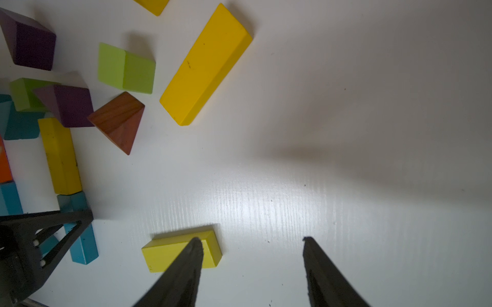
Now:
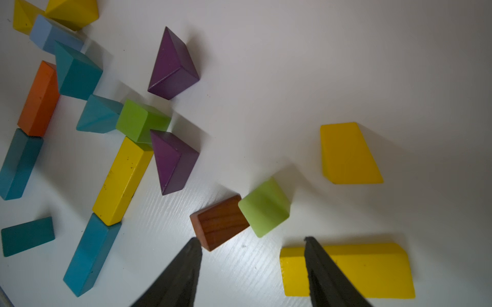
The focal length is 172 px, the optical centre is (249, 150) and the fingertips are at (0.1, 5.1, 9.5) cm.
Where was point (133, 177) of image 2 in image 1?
[59, 144]
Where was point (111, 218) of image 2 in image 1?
[67, 188]
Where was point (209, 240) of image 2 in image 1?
[104, 127]
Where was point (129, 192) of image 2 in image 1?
[67, 159]
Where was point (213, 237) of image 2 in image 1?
[107, 125]
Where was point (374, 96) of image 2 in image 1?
out of view
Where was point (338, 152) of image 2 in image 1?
out of view
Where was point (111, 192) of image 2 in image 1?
[55, 169]
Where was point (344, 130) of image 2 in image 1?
out of view
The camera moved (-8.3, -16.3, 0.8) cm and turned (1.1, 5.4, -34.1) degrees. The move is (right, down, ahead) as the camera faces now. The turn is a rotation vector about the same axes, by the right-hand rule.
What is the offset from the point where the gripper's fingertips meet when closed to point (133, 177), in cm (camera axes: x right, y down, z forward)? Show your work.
Same point in image 1: (59, 144)
Lens distortion: small
With the camera's turn undone = (59, 144) rotated by (-1.1, -5.4, 34.1) degrees = (62, 25)
Shift in y = 25 − 177 = -152 px
Pixels from centre = 25 − 150 = -125 px
Depth = (focal length × move down − pixels from centre × move ahead) ÷ shift = (172 × (-16.3) − (-125) × 0.8) ÷ (-152) = (-2803.6 − (-100)) ÷ (-152) = -2703.6 ÷ (-152) = 17.8 cm
Right of the camera ≈ -12.1 cm
Down from the camera ≈ 2.6 cm
Offset = (right, down, depth) − fingertips = (-12.1, 2.6, 17.8) − (0.1, 5.1, 9.5) = (-12.2, -2.5, 8.3) cm
Would the fingertips close on that exact spot? no
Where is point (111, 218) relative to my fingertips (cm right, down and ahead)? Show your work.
Same point in image 1: (67, 188)
Lens distortion: small
With the camera's turn undone = (67, 188) rotated by (-1.1, -5.4, 34.1) degrees = (40, 70)
Shift in y = 70 − 218 = -148 px
Pixels from centre = 70 − 150 = -80 px
Depth = (focal length × move down − pixels from centre × move ahead) ÷ shift = (172 × (-16.3) − (-80) × 0.8) ÷ (-148) = (-2803.6 − (-64)) ÷ (-148) = -2739.6 ÷ (-148) = 18.5 cm
Right of the camera ≈ -14.9 cm
Down from the camera ≈ 6.8 cm
Offset = (right, down, depth) − fingertips = (-14.9, 6.8, 18.5) − (0.1, 5.1, 9.5) = (-15.0, 1.7, 9.0) cm
Would the fingertips close on that exact spot? no
